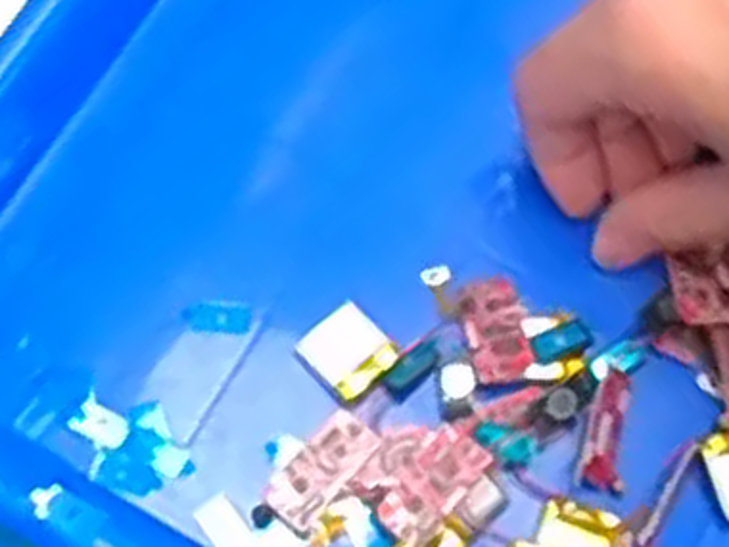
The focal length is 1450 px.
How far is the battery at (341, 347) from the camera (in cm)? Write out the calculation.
Opposite edges: (317, 323), (378, 383)
True span ~ 2.2 cm
Span in the image = sqrt((378 - 317)**2 + (383 - 323)**2) = 86 px
Depth = focal length * true span / span in the image = 1450 * 2.2 / 86 = 37.1 cm
